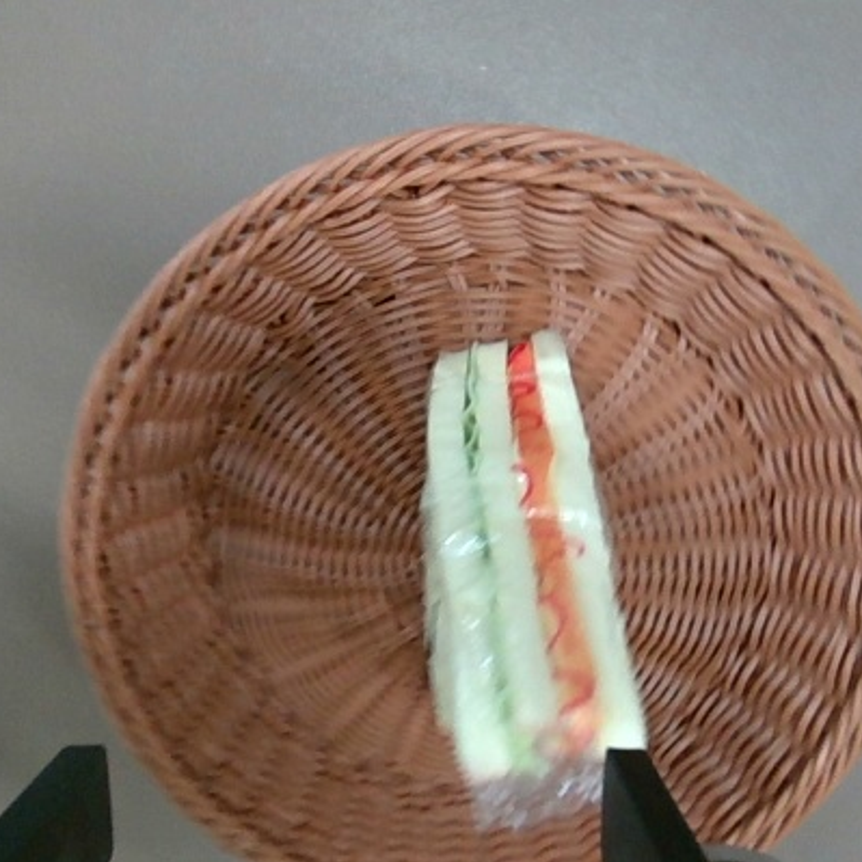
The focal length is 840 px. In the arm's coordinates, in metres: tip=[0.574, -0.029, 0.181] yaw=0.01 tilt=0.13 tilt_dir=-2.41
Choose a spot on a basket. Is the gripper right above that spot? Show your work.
Basket: at (243, 567)
Where the gripper would land: (417, 576)
Error right in the picture ≈ -0.076 m
Error up in the picture ≈ -0.020 m
Picture right, in the arm's axes = (cos(yaw), sin(yaw)) = (cos(0.01), sin(0.01)) = (1.000, 0.010)
Picture up, in the arm's axes = (-sin(yaw), cos(yaw)) = (-0.010, 1.000)
Move = error right * picture right + error up * picture up = -0.076 * (1.000, 0.010) + (-0.020) * (-0.010, 1.000) = (-0.076, -0.021) m
Goal = tip + move = (0.574, -0.029) + (-0.076, -0.021) = (0.498, -0.050) m
Length of the move = sqrt((-0.076)^2 + (-0.021)^2) = 0.079 m
Lined up (within 0.02 m)? 0.079 >= 0.02, so no
